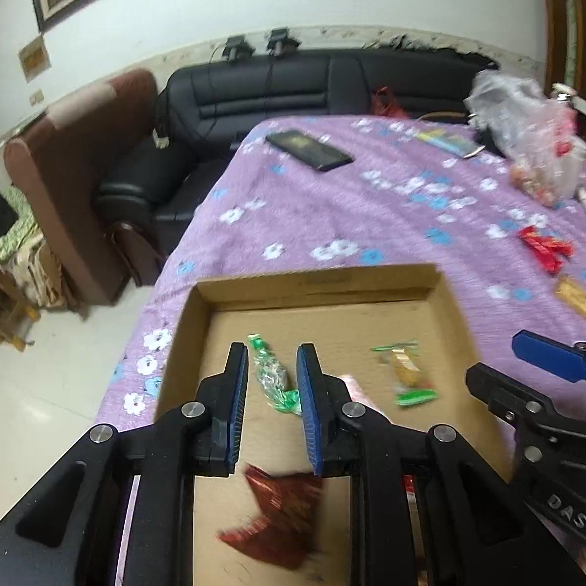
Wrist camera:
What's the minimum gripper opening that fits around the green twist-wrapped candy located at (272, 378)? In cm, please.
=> about 2.1 cm
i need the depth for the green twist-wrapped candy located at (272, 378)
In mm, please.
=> about 195 mm
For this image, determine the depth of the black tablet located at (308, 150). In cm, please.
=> about 44.8 cm
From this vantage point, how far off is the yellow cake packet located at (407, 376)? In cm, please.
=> about 18.0 cm
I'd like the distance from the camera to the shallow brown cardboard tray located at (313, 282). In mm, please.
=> about 234 mm
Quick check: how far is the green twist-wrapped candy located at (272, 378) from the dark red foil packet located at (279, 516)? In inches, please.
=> about 3.6 in
